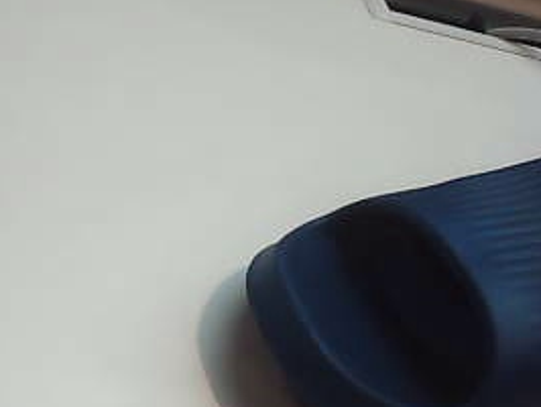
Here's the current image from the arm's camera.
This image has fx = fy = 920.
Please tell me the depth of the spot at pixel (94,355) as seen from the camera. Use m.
0.281 m

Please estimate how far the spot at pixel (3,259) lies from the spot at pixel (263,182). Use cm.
12.9 cm

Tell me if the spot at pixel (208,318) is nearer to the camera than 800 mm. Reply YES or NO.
YES

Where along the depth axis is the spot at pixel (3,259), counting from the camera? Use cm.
30.0 cm

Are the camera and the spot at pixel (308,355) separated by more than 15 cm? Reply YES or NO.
YES

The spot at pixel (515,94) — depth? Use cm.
55.7 cm

